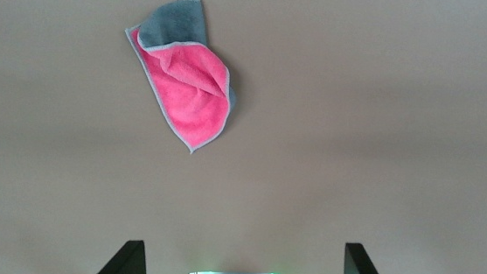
How far does the towel near (x=187, y=75) extend at its longest? No need to be exact. Answer: 22 cm.
What distance separates the towel near (x=187, y=75) from the camera? No need to be exact. Answer: 52 cm.
